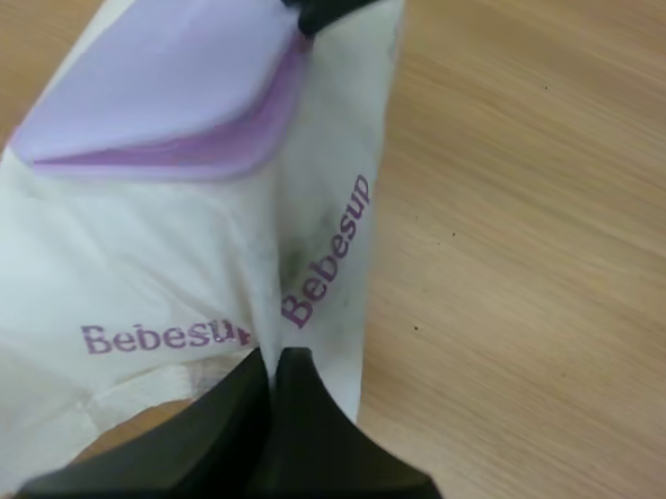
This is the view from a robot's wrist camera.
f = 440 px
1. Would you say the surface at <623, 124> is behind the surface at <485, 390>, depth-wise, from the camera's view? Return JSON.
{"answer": true}
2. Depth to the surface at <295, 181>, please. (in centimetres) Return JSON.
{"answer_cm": 12.4}
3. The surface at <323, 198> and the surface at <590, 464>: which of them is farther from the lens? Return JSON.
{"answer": "surface at <590, 464>"}
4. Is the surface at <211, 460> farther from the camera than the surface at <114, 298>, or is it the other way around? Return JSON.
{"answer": "surface at <114, 298>"}
